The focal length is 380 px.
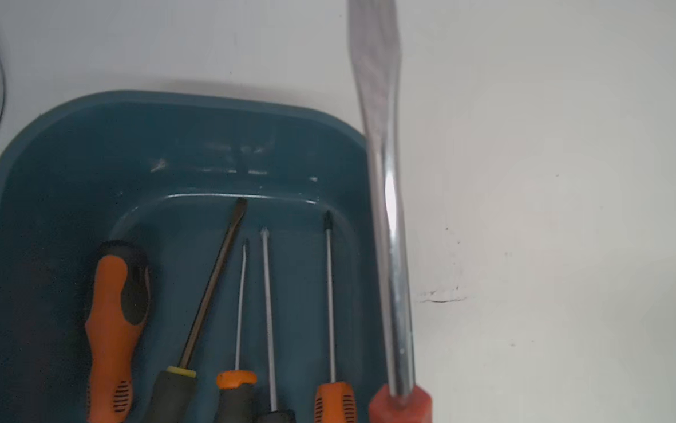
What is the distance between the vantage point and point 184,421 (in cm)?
20.1

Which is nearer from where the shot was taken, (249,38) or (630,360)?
(630,360)

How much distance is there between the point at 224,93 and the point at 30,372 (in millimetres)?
186

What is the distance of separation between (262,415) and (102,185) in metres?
0.14

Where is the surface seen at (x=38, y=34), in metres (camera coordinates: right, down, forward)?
(-0.182, -0.098, 0.289)

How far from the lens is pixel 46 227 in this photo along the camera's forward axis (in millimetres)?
193

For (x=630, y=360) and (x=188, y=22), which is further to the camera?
(x=188, y=22)

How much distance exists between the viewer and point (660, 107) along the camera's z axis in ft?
1.08

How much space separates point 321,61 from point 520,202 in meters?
0.18

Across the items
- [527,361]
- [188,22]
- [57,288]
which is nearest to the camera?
[57,288]

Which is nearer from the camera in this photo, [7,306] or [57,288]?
[7,306]

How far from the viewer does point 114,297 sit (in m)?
0.20

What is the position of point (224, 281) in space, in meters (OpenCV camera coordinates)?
(-0.064, 0.040, 0.231)

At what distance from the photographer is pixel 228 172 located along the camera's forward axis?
238 mm

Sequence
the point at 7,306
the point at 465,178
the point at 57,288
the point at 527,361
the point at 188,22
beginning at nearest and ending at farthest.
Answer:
the point at 7,306 < the point at 57,288 < the point at 527,361 < the point at 465,178 < the point at 188,22

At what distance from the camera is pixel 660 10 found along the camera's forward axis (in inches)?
14.98

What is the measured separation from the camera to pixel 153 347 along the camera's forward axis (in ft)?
0.70

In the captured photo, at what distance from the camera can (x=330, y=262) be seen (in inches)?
9.32

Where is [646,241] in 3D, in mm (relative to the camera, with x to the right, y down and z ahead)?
(244, 21, 274)

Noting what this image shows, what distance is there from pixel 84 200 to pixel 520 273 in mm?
260

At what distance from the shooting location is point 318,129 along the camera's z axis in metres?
0.20

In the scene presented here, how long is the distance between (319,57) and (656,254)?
294 millimetres

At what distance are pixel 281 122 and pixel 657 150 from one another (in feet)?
1.05
